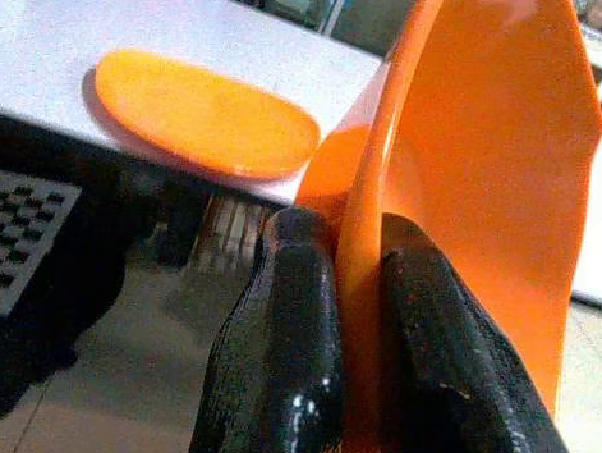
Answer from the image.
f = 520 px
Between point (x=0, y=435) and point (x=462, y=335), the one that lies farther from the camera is point (x=0, y=435).
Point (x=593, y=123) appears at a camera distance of 7.0 inches.
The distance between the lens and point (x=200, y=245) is 53.6 inches.
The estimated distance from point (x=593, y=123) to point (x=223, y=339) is 6.6 inches.
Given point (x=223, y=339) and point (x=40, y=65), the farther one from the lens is point (x=40, y=65).
